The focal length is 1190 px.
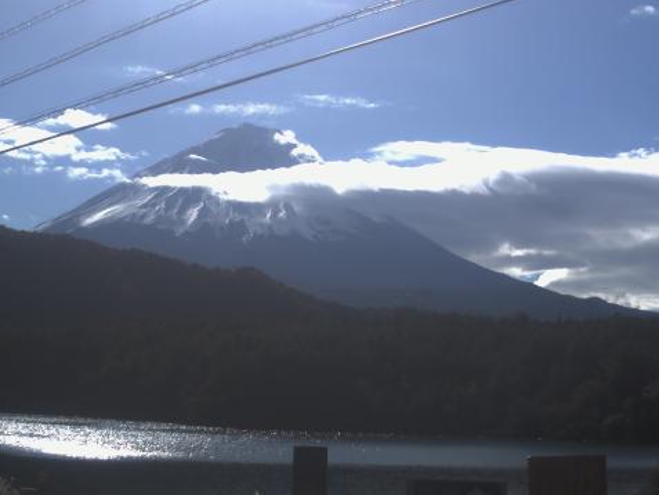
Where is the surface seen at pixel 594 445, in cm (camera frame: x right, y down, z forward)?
(1530, 1144, 6806)

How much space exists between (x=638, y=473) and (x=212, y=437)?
3165 cm

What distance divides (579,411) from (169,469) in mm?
34270

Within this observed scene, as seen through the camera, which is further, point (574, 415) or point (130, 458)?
point (574, 415)

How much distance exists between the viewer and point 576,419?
244 ft

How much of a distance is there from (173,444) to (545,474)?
53.4 m

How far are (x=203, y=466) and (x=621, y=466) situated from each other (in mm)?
18424

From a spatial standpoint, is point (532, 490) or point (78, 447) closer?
point (532, 490)

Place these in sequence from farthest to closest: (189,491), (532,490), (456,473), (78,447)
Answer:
(78,447)
(456,473)
(189,491)
(532,490)

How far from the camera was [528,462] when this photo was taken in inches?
459

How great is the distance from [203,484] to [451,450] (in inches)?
1029

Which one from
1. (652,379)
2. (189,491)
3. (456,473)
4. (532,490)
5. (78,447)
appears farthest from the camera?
(652,379)

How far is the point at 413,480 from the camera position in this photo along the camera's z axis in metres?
20.2

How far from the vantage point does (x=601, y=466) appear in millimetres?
11323

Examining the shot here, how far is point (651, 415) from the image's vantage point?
223 feet

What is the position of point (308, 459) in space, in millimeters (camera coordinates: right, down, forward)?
(-354, 3628, 20319)

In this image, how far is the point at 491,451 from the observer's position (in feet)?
212

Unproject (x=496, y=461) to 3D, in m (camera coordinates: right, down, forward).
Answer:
(7.99, 10.21, 56.54)

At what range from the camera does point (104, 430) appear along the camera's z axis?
7318cm

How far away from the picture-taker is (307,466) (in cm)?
2016

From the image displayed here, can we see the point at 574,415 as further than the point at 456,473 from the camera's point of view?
Yes

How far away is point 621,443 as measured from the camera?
69195 mm

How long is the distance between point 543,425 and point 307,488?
196 feet
